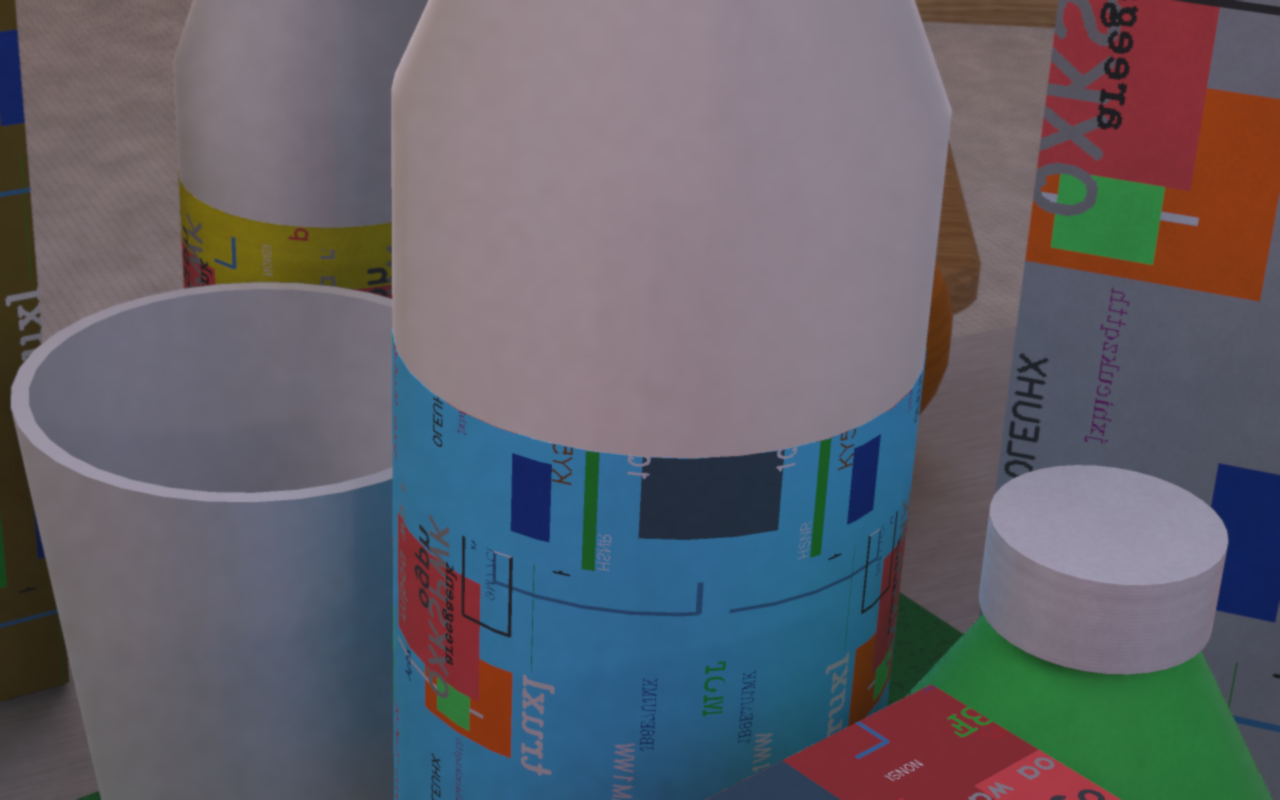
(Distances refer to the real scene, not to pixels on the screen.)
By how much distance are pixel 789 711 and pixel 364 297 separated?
0.502 ft

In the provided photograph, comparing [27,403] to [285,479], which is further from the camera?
[285,479]

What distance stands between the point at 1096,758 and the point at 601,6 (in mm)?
112

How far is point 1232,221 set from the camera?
387 millimetres

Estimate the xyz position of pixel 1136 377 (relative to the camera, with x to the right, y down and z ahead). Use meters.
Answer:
(0.084, -0.004, 0.405)

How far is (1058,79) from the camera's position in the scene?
387mm

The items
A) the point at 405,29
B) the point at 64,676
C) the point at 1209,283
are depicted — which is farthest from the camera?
the point at 64,676

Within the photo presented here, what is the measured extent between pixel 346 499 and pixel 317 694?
0.041 meters

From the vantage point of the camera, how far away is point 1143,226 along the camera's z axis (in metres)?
0.393

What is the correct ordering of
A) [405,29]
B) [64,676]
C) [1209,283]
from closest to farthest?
[1209,283]
[405,29]
[64,676]

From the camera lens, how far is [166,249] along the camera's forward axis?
8.199ft

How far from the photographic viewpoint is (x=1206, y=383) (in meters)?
0.401

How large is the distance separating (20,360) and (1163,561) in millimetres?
264

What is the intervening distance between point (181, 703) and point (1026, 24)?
2.982 metres

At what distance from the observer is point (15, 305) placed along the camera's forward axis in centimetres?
47.4

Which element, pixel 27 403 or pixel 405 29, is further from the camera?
pixel 405 29

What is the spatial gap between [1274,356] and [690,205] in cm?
14.3

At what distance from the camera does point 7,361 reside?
47.8 centimetres

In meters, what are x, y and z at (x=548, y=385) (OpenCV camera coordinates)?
(-0.012, -0.002, 0.307)

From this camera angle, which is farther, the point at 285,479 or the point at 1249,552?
the point at 285,479

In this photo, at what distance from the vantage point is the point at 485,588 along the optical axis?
32.7cm

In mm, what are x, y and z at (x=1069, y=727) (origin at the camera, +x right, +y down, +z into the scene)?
(54, 41, 300)

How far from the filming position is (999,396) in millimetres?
660
